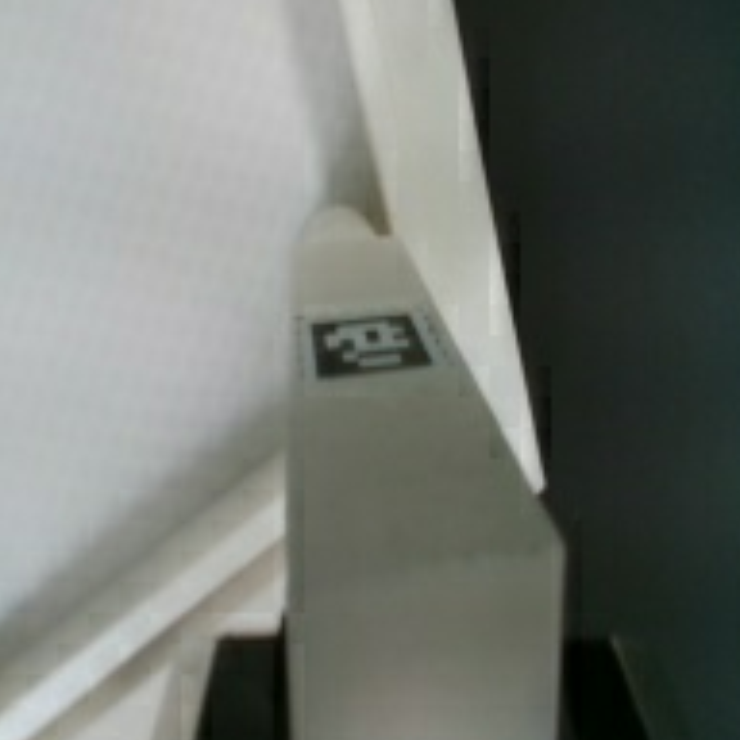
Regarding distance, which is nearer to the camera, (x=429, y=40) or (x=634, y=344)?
(x=429, y=40)

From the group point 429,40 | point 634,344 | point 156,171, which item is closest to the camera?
point 429,40

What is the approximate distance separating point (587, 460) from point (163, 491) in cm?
14.6

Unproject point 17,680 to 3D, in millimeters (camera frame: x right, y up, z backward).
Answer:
(-111, -55, -193)

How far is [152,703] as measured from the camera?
0.184 meters

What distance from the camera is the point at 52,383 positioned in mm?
192

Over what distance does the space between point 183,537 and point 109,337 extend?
0.042 metres

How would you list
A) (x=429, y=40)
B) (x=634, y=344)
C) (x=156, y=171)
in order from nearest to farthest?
(x=429, y=40)
(x=156, y=171)
(x=634, y=344)

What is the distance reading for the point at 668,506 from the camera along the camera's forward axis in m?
0.223

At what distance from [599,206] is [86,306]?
0.546ft

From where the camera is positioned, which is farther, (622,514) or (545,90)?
(622,514)

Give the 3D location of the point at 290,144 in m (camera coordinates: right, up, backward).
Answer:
(-0.025, 0.040, -0.189)

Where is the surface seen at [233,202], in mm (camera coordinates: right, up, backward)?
(-43, 30, -190)

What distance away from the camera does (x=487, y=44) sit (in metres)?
0.193

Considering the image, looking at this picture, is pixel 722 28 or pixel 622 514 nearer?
pixel 722 28

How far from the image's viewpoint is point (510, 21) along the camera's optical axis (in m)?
0.192

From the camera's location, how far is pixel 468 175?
171mm

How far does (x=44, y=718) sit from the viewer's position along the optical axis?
181 mm

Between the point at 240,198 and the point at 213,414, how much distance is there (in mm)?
41

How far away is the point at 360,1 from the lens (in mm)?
161

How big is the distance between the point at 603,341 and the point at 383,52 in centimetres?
10.0

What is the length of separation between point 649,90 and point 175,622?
178 millimetres

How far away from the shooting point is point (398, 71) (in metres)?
0.165
